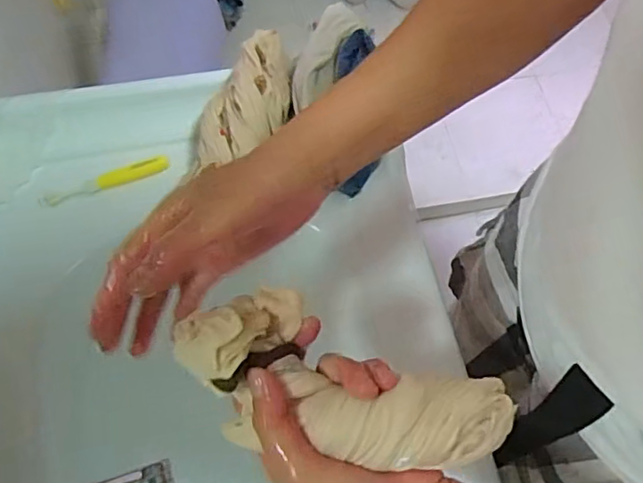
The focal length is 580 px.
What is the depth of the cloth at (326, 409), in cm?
31.8
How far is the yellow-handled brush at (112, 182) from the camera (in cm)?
56.6
